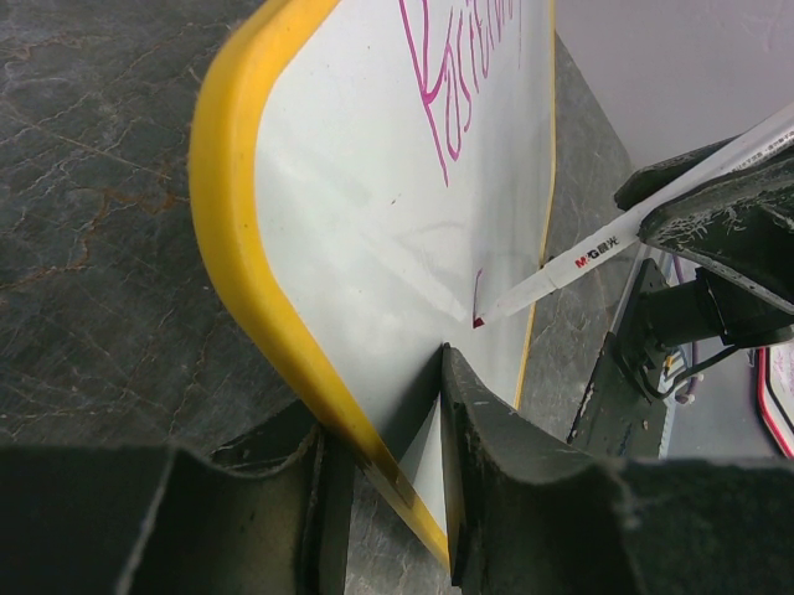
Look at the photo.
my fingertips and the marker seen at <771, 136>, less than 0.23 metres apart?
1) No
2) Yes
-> 2) Yes
